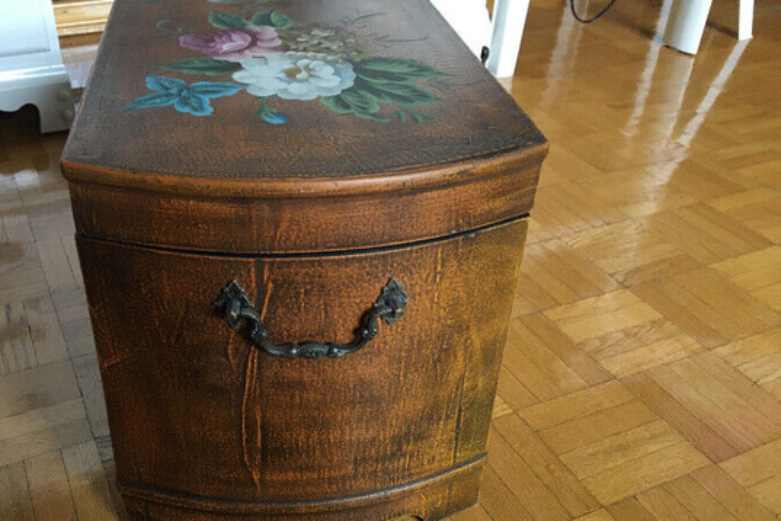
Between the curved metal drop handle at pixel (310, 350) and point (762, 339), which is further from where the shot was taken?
point (762, 339)
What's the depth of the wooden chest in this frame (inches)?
42 inches
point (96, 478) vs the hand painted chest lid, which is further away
point (96, 478)
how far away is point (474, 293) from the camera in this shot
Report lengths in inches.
44 inches
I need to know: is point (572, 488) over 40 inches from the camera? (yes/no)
yes
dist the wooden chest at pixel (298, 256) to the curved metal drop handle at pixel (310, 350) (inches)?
4 inches
